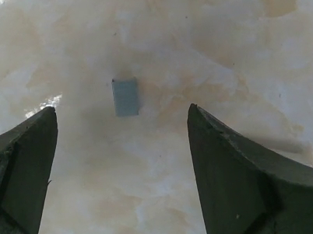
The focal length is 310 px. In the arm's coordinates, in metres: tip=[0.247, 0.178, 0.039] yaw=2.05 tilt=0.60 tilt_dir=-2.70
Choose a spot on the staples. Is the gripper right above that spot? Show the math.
Staples: at (125, 97)
Going straight down, the gripper lands at: (122, 95)
Gap right in the image ≈ 0.002 m
Gap up in the image ≈ -0.001 m
Image right, in the arm's axes = (cos(yaw), sin(yaw)) = (cos(2.05), sin(2.05)) = (-0.461, 0.887)
Image up, in the arm's axes = (-sin(yaw), cos(yaw)) = (-0.887, -0.461)
Move = gap right × image right + gap up × image up = 0.002 × (-0.461, 0.887) + (-0.001) × (-0.887, -0.461) = (0.000, 0.002) m
New position = tip + move = (0.247, 0.178) + (0.000, 0.002) = (0.247, 0.180) m
Distance to move = √(0.000² + 0.002²) = 0.002 m
Lined up (within 0.02 m)? 0.002 < 0.02, so yes
